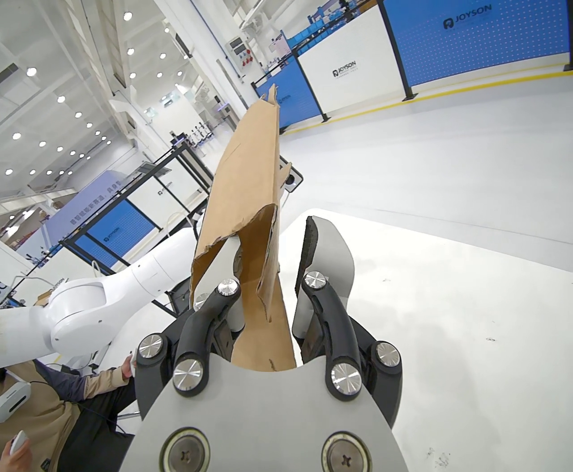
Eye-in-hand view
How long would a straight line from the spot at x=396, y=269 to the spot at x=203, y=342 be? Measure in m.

The spot at x=396, y=269 and the spot at x=203, y=342 sit about 0.451 m from each other.

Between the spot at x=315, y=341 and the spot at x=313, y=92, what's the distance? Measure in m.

The spot at x=315, y=341 and the spot at x=313, y=92 are 3.705 m apart.

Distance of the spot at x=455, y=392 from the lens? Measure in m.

Seen from the camera, the spot at x=455, y=392 lies at a depth of 0.252 m.

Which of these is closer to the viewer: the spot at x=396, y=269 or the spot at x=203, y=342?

Of the spot at x=396, y=269 and the spot at x=203, y=342, the camera is closer to the spot at x=203, y=342.

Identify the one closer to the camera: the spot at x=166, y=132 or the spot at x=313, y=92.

Between the spot at x=166, y=132 and the spot at x=313, y=92, the one closer to the camera is the spot at x=313, y=92.

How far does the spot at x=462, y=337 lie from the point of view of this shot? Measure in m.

The scene depth at the spot at x=462, y=337 is 0.288 m.

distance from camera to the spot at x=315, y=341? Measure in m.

In this image, the depth of the spot at x=315, y=341 is roughly 0.076 m.

